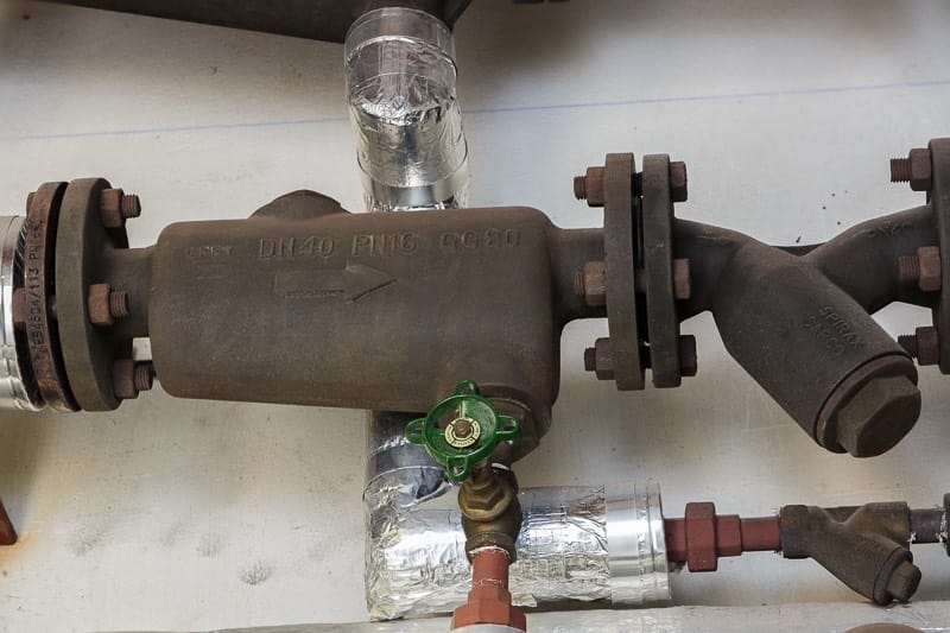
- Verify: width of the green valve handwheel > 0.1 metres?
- No
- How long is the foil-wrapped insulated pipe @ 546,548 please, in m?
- 0.19 metres
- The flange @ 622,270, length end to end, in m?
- 0.15 metres
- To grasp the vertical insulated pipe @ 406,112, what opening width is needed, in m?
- 0.08 metres
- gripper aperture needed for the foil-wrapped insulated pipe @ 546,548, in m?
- 0.07 metres
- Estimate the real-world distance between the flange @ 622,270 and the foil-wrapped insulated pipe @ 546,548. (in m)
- 0.19 metres
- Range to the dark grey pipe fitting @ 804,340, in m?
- 1.41 metres
